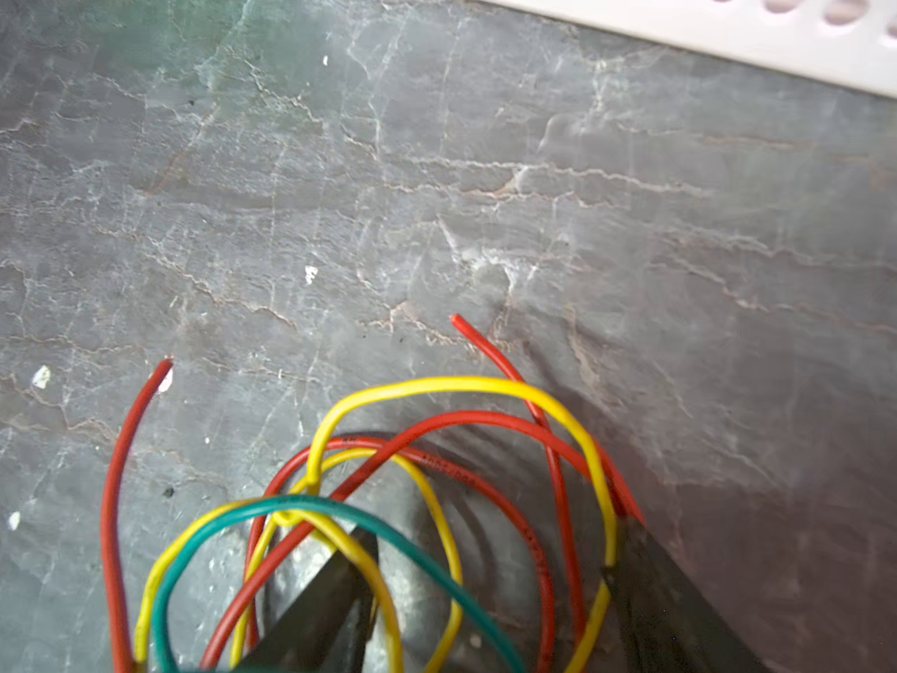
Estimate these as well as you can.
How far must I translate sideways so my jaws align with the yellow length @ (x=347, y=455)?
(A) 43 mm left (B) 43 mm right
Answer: (A) 43 mm left
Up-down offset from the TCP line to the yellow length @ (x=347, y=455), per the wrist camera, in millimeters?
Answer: 6 mm up
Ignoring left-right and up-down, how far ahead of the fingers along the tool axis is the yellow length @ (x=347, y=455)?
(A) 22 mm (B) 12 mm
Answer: (A) 22 mm
